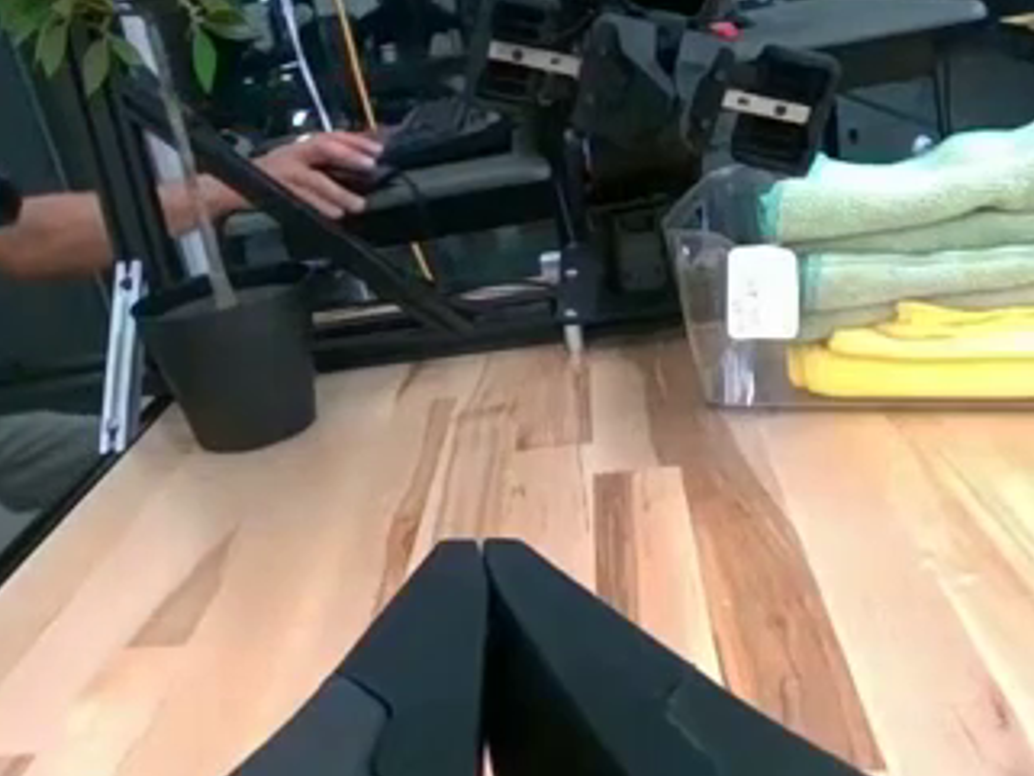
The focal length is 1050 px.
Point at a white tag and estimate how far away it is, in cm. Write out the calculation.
Pixel: (761, 262)
Endpoints: (761, 246), (761, 339)
Size in pixels = 339 − 246 = 93 px
True size ≈ 5.0 cm
Distance = focal length × true size ÷ size in pixels = 1050 × 5.0 ÷ 93 = 56.5 cm
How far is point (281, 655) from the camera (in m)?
0.46
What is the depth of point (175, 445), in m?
0.73
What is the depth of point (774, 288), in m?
0.55
